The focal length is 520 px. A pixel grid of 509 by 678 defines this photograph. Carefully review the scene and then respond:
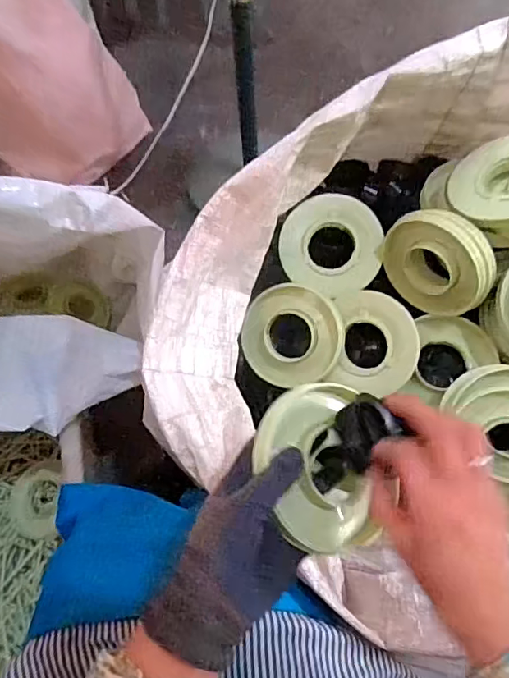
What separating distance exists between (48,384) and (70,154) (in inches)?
27.42

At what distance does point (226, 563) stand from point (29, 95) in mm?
1063

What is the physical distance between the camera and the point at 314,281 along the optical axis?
0.656 m

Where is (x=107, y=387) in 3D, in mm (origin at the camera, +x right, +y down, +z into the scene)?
(-188, 63, 663)

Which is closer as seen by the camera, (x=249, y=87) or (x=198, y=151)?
(x=249, y=87)

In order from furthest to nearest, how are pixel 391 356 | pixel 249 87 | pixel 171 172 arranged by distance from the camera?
pixel 171 172
pixel 249 87
pixel 391 356

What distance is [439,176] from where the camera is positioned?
65.8cm

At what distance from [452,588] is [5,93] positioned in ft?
3.856

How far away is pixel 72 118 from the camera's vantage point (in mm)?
1108

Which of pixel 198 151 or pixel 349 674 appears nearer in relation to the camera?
pixel 349 674

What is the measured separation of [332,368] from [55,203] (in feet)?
1.271

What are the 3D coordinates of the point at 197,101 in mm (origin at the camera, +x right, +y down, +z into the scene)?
(-149, -619, 1346)

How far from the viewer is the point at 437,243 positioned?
60.2cm

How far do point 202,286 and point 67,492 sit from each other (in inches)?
12.51

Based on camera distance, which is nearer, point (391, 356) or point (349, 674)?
point (349, 674)

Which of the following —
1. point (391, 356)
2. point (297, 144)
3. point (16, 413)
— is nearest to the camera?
point (297, 144)

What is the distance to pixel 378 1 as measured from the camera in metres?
1.675

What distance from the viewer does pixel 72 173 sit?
1.248 meters

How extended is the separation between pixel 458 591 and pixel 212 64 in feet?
4.421

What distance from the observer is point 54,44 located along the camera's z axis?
38.35 inches

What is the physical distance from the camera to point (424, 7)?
65.29 inches

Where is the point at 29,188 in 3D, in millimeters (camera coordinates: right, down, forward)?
(-258, -173, 594)

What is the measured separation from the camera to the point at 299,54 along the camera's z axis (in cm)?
139.3
